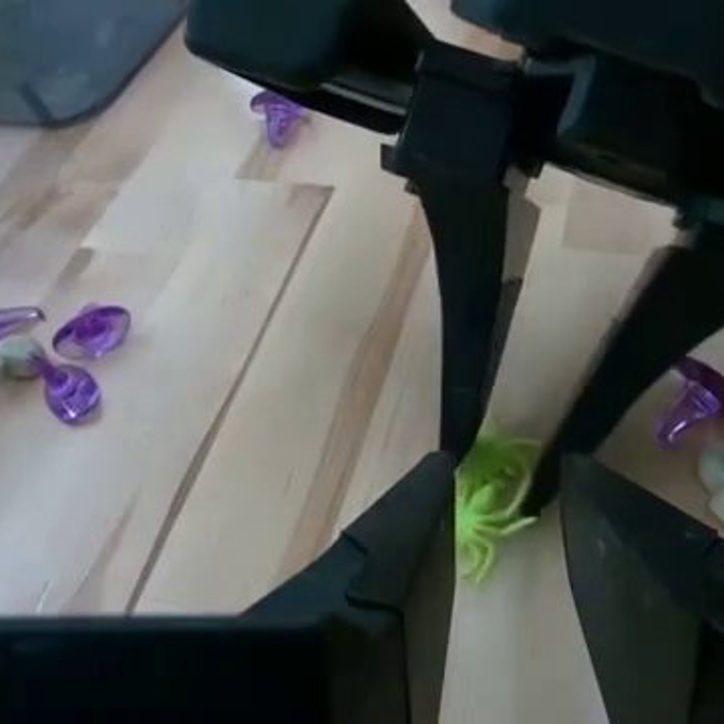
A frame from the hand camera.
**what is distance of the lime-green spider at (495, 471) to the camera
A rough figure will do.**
~17 centimetres

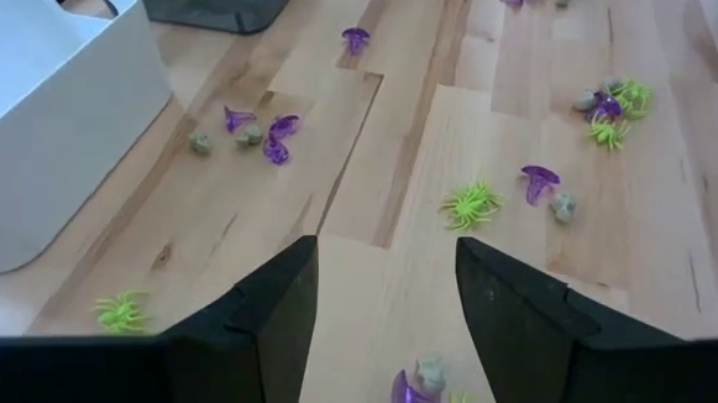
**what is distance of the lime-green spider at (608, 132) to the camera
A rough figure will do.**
~28 centimetres

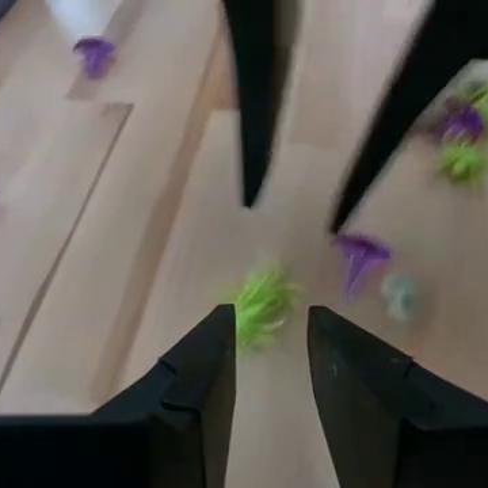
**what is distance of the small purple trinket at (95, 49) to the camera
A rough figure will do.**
~26 centimetres

